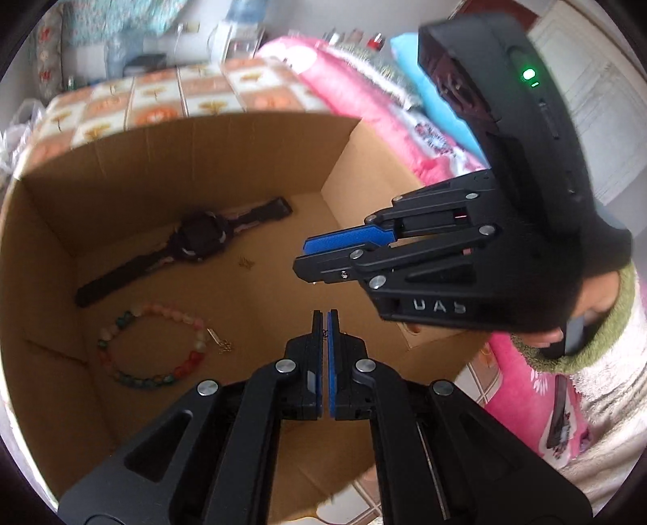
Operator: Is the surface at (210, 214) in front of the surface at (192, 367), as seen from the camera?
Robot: nope
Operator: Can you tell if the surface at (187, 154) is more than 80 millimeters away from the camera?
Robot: yep
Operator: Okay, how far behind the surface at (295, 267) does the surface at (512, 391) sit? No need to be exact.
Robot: 110 millimeters
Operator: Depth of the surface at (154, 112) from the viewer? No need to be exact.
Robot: 264 millimeters
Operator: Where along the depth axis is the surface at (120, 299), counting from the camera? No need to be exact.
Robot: 152 millimeters
